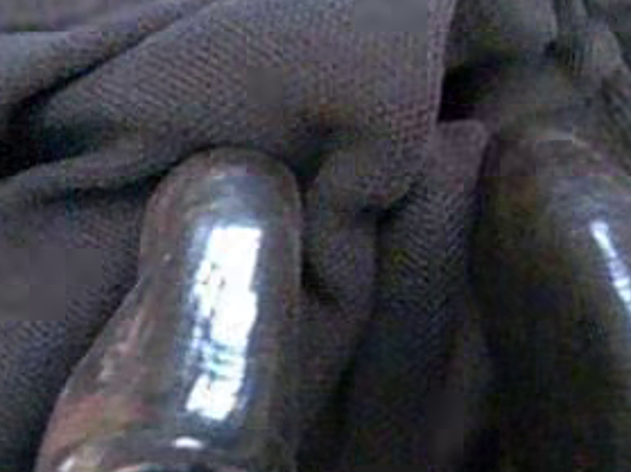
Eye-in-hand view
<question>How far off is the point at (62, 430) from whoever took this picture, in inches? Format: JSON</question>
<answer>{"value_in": 2.4}</answer>
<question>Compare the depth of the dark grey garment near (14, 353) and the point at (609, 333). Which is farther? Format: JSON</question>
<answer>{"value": "dark grey garment near (14, 353)"}</answer>
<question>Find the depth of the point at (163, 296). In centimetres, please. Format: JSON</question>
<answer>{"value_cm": 6.6}</answer>
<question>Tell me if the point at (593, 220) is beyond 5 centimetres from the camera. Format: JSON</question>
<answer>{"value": true}</answer>
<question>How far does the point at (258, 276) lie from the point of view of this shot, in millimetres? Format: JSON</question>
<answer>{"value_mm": 70}</answer>
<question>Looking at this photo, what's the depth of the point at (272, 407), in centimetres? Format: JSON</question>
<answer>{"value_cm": 6.1}</answer>
